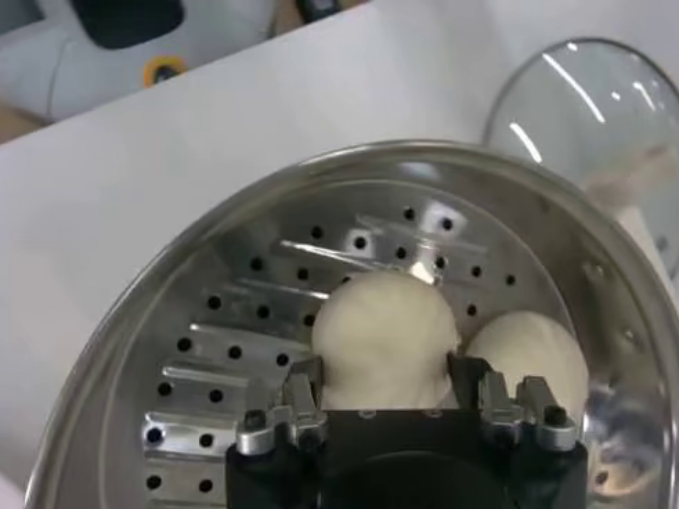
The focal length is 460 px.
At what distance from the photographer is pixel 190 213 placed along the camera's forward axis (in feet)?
1.208

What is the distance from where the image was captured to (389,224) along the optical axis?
257 mm

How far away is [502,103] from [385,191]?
0.851ft

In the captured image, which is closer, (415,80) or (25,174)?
(25,174)

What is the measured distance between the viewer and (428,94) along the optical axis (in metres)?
0.424

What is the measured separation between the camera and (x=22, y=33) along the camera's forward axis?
0.782 meters

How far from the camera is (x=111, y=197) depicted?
355 millimetres

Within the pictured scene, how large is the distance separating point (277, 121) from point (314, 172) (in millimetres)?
233

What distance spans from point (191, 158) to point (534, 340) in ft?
0.936

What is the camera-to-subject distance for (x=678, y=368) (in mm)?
221

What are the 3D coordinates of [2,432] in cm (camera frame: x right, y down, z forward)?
(-24.1, 12.7, 33.7)

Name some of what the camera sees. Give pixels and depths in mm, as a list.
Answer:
- perforated tray (242, 346): 237 mm

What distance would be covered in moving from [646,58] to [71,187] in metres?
0.579

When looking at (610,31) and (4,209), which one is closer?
(4,209)

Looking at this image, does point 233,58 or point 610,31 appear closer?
point 233,58

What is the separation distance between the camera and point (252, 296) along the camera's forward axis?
0.239m

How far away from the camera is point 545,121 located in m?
0.453

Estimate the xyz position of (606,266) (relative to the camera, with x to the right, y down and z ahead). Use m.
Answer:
(0.143, 0.006, 0.234)
